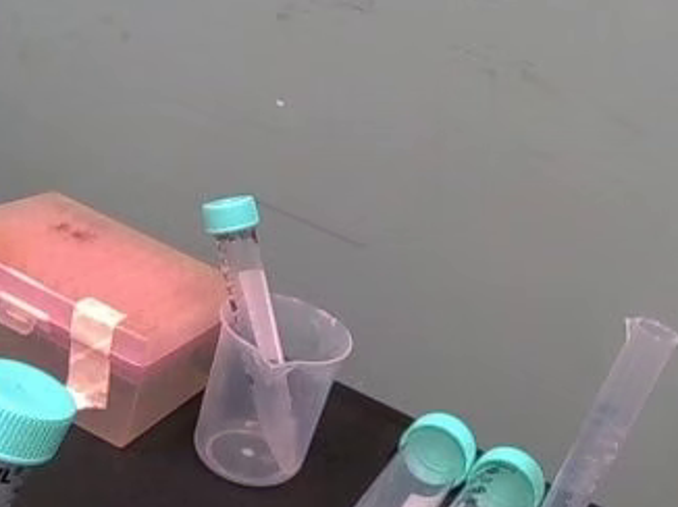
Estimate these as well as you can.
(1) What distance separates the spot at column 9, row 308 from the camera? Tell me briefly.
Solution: Somewhere near 34.1 centimetres.
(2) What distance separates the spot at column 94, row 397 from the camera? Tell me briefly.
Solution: Somewhere near 34.0 centimetres.
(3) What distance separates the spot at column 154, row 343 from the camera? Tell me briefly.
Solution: Somewhere near 33.3 centimetres.
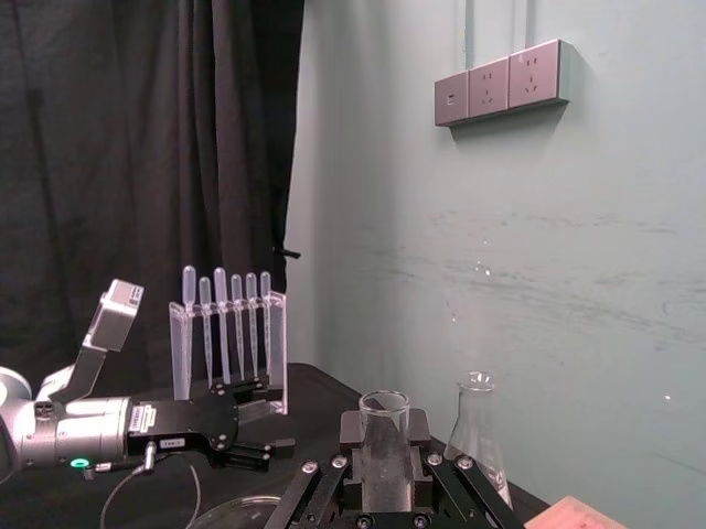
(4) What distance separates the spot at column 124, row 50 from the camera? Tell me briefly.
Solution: Somewhere near 110.4 centimetres.
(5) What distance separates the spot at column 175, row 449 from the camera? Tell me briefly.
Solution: Somewhere near 40.3 centimetres.
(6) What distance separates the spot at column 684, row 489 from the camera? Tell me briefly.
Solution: Somewhere near 60.9 centimetres.
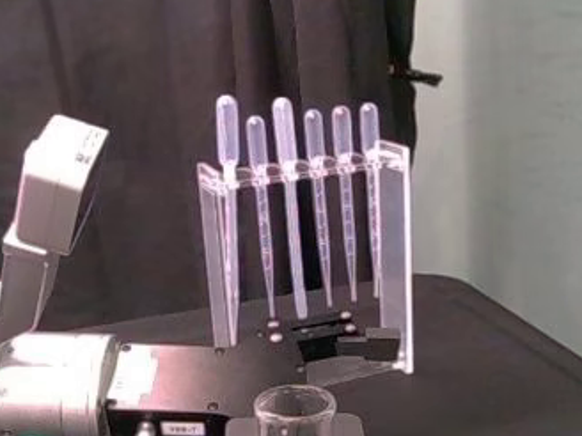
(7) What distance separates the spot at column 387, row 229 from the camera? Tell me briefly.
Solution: Somewhere near 58.6 centimetres.
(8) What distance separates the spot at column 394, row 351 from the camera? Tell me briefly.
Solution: Somewhere near 39.0 centimetres.
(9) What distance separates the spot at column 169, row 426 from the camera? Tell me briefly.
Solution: Somewhere near 33.9 centimetres.
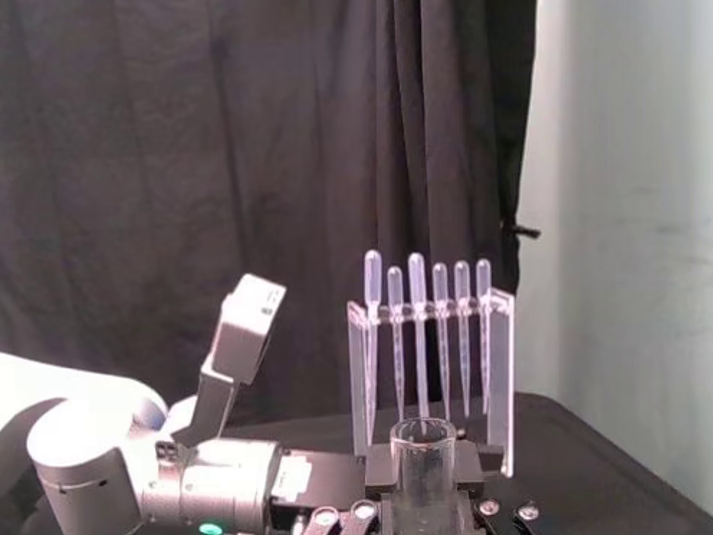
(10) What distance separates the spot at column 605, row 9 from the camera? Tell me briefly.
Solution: Somewhere near 103.7 centimetres.
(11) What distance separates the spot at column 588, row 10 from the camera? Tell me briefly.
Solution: Somewhere near 109.5 centimetres.
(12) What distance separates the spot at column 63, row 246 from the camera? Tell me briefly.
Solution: Somewhere near 116.9 centimetres.
